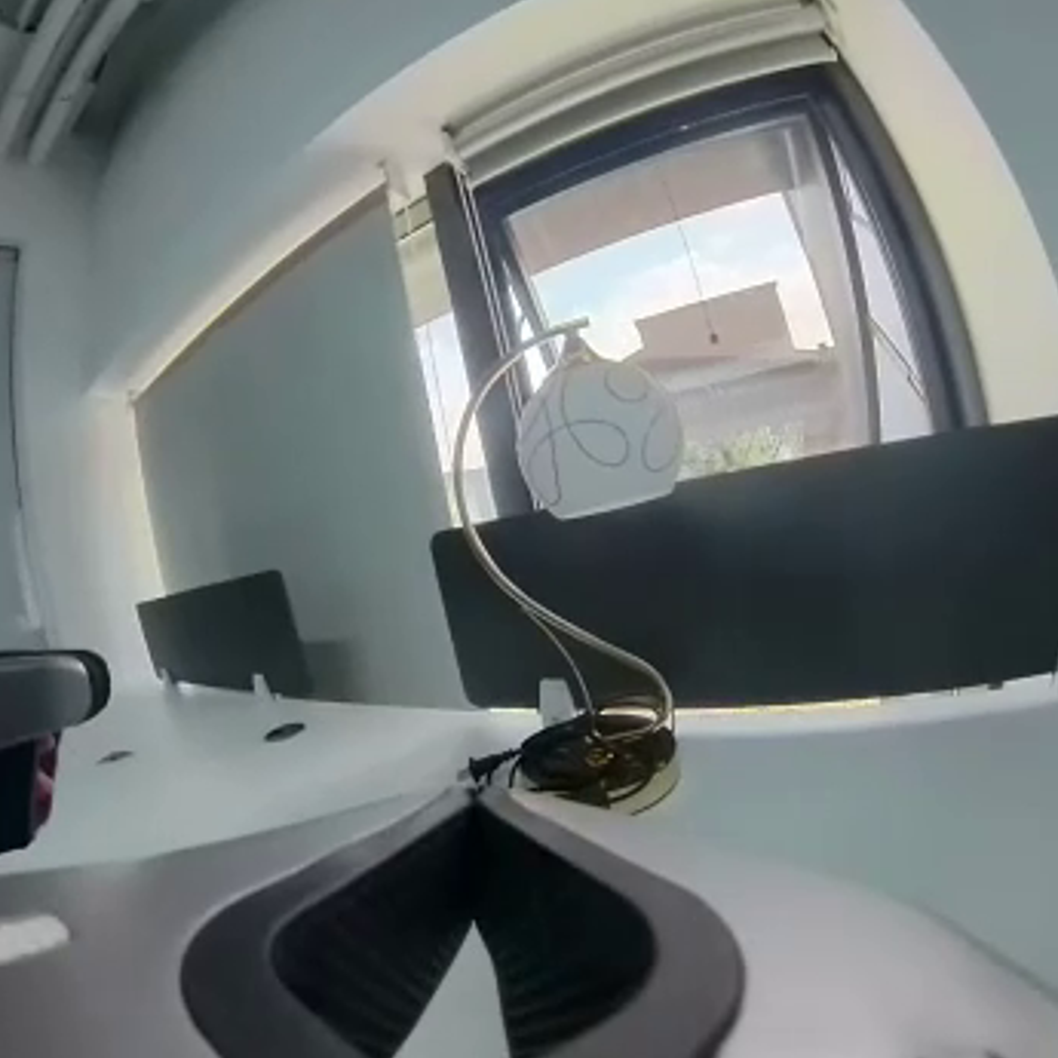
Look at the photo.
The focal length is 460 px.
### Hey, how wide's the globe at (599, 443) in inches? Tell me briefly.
It measures about 4.6 in.

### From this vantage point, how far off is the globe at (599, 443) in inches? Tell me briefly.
12.0 in from the camera.

